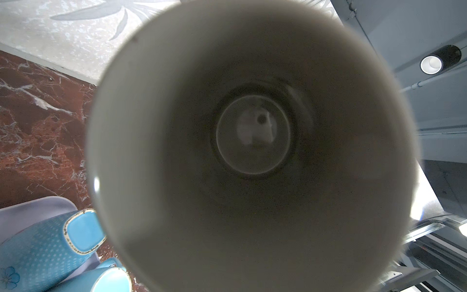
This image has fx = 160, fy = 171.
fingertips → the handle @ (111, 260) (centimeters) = 30.8
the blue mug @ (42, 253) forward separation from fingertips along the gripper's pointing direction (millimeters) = 55
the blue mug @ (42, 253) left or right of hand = left
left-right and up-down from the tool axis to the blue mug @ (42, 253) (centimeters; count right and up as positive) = (-21.3, -9.8)
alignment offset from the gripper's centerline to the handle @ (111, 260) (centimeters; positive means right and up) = (-20.6, -20.2)
